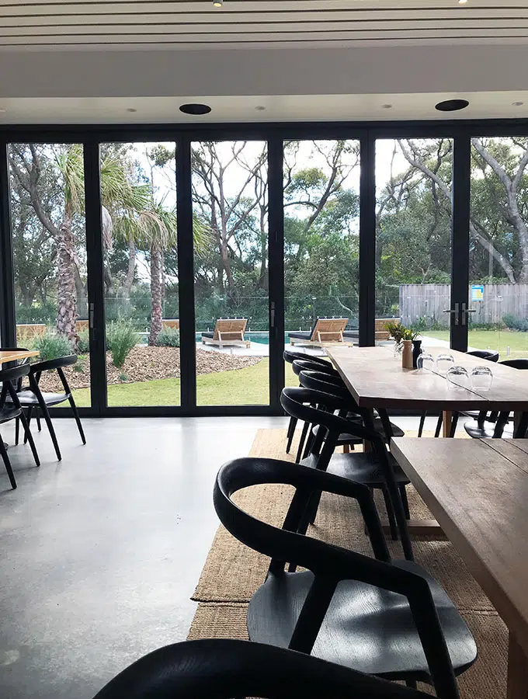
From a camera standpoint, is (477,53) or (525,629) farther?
(477,53)

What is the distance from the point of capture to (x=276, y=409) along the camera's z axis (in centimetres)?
672

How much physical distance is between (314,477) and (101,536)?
206 centimetres

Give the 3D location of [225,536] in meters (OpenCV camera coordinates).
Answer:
(-0.21, 1.03, 3.21)

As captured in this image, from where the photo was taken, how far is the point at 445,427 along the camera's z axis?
407 cm

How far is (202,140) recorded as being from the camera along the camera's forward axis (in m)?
6.59

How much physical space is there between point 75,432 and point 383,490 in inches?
160

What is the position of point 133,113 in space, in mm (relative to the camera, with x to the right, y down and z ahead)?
(-1349, -2452, 6031)

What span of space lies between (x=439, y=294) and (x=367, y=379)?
378 centimetres

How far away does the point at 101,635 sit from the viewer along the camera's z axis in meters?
2.28

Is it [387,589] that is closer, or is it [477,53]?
[387,589]

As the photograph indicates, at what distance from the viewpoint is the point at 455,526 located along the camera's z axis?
117 cm

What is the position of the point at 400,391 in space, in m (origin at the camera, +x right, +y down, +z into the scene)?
(0.66, 0.21, 2.83)

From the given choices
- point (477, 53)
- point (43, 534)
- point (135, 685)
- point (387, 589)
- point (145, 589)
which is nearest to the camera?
point (135, 685)

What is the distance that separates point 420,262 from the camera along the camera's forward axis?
664cm

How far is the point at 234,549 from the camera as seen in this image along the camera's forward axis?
3025mm

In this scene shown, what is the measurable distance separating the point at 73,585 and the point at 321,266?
4755 millimetres

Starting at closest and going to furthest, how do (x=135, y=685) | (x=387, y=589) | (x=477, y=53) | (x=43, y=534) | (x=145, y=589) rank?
(x=135, y=685) → (x=387, y=589) → (x=145, y=589) → (x=43, y=534) → (x=477, y=53)

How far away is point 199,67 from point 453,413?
3.90 m

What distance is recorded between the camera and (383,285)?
670 cm

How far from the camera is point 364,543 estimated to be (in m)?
3.07

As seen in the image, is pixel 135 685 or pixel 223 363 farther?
pixel 223 363

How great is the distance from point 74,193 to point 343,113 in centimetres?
315
